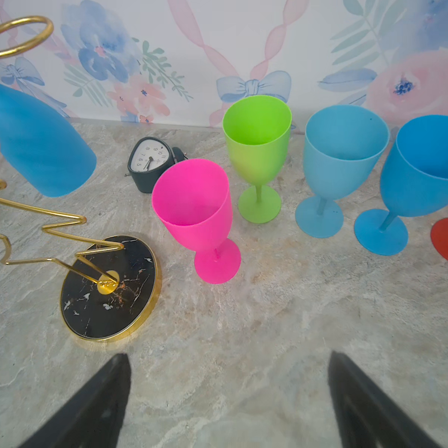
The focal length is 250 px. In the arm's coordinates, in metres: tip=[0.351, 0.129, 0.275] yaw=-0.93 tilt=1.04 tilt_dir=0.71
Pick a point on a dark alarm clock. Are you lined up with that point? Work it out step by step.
Dark alarm clock: pixel (152, 157)
Going straight down, the gripper lands at: (252, 385)
Gap right in the picture ≈ -0.159 m
Gap up in the picture ≈ 0.333 m
Picture right, in the arm's axes = (cos(yaw), sin(yaw)) = (cos(-0.93), sin(-0.93)) = (0.598, -0.802)
Picture up, in the arm's axes = (-sin(yaw), cos(yaw)) = (0.802, 0.598)
Move = gap right × picture right + gap up × picture up = -0.159 × (0.598, -0.802) + 0.333 × (0.802, 0.598) = (0.172, 0.327) m
Goal = tip + move = (0.351, 0.129) + (0.172, 0.327) = (0.523, 0.456) m
Length of the move = √(0.172² + 0.327²) = 0.369 m
Lined up (within 0.02 m)? 0.369 ≥ 0.02, so no
